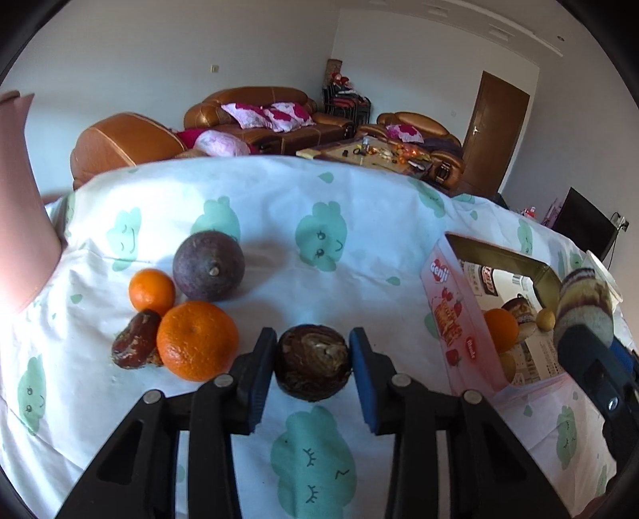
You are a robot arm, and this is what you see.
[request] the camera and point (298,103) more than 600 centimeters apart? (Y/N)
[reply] N
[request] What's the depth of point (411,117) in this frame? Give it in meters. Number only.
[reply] 3.001
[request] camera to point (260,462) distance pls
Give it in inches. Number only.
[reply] 3.8
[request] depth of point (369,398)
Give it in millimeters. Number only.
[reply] 77
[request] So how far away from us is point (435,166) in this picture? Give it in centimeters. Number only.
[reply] 269.7
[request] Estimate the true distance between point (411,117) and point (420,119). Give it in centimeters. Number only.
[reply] 15.5
